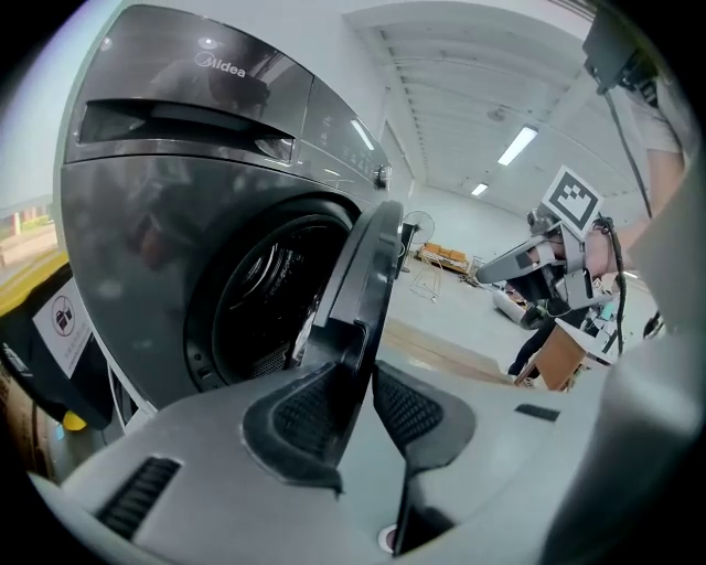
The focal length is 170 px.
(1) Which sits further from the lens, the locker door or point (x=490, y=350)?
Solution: not found
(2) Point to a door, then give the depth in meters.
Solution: (x=360, y=286), 0.10 m
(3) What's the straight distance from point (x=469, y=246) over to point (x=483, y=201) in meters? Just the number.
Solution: 1.62
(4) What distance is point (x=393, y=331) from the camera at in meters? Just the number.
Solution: 1.29
